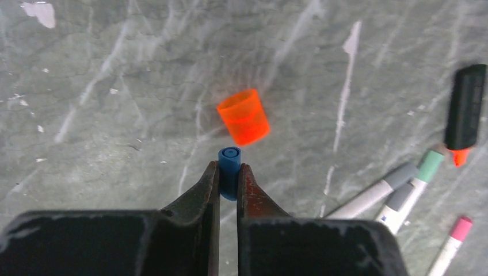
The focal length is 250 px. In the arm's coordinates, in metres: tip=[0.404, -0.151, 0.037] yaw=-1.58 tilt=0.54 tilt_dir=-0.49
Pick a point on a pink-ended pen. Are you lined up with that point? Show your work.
Pink-ended pen: at (463, 225)
Spot straight below the gripper: (223, 147)
Error right in the image ≈ 0.296 m
Error up in the image ≈ -0.142 m
Image right, in the arm's axes = (cos(yaw), sin(yaw)) = (cos(-1.58), sin(-1.58)) = (-0.009, -1.000)
Image up, in the arm's axes = (-sin(yaw), cos(yaw)) = (1.000, -0.009)
Move = error right * image right + error up * image up = 0.296 * (-0.009, -1.000) + (-0.142) * (1.000, -0.009) = (-0.145, -0.295) m
New position = tip + move = (0.404, -0.151) + (-0.145, -0.295) = (0.259, -0.446) m
Length of the move = sqrt((-0.145)^2 + (-0.295)^2) = 0.329 m
Lined up (within 0.02 m)? 0.329 >= 0.02, so no
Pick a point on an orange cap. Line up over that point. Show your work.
Orange cap: at (241, 111)
Spot straight below the gripper: (223, 147)
Error right in the image ≈ 0.009 m
Error up in the image ≈ 0.030 m
Image right, in the arm's axes = (cos(yaw), sin(yaw)) = (cos(-1.58), sin(-1.58)) = (-0.009, -1.000)
Image up, in the arm's axes = (-sin(yaw), cos(yaw)) = (1.000, -0.009)
Move = error right * image right + error up * image up = 0.009 * (-0.009, -1.000) + 0.030 * (1.000, -0.009) = (0.030, -0.009) m
New position = tip + move = (0.404, -0.151) + (0.030, -0.009) = (0.434, -0.160) m
Length of the move = sqrt(0.030^2 + (-0.009)^2) = 0.031 m
Lined up already (within 0.02 m)? 0.031 >= 0.02, so no
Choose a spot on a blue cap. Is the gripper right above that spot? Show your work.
Blue cap: at (229, 153)
Spot straight below the gripper: (223, 147)
Error right in the image ≈ -0.005 m, after correcting for the viewing angle (in raw pixels, the point is right of the landing spot)
Error up in the image ≈ 0.017 m, after correcting for the viewing angle (in raw pixels, the point is below the landing spot)
Image right, in the arm's axes = (cos(yaw), sin(yaw)) = (cos(-1.58), sin(-1.58)) = (-0.009, -1.000)
Image up, in the arm's axes = (-sin(yaw), cos(yaw)) = (1.000, -0.009)
Move = error right * image right + error up * image up = -0.005 * (-0.009, -1.000) + 0.017 * (1.000, -0.009) = (0.017, 0.005) m
New position = tip + move = (0.404, -0.151) + (0.017, 0.005) = (0.421, -0.146) m
Length of the move = sqrt(0.017^2 + 0.005^2) = 0.018 m
Lined up (within 0.02 m)? 0.018 < 0.02, so yes
